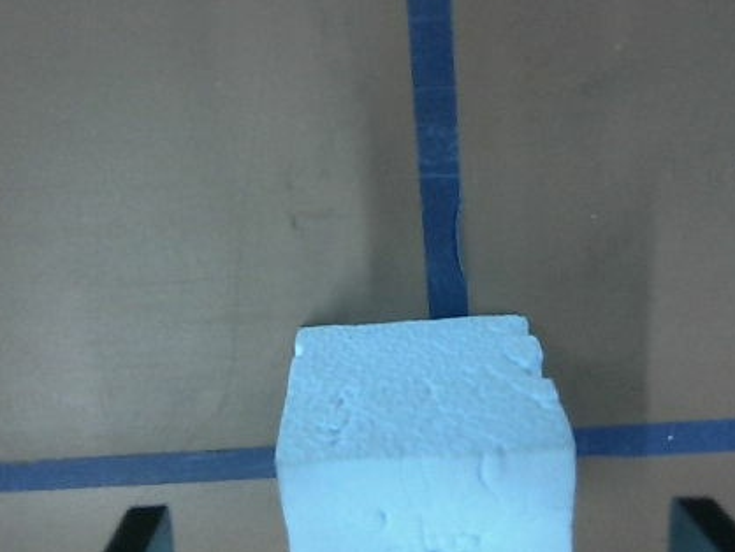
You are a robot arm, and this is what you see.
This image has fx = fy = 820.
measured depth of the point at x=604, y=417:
219 mm.
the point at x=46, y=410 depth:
222 mm.
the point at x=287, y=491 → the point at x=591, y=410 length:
95 mm.
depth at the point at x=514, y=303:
208 mm.
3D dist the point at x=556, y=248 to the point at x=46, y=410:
141 mm.
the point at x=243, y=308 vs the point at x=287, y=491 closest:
The point at x=287, y=491.
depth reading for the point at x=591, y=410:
218 mm.
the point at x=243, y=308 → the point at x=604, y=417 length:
99 mm.
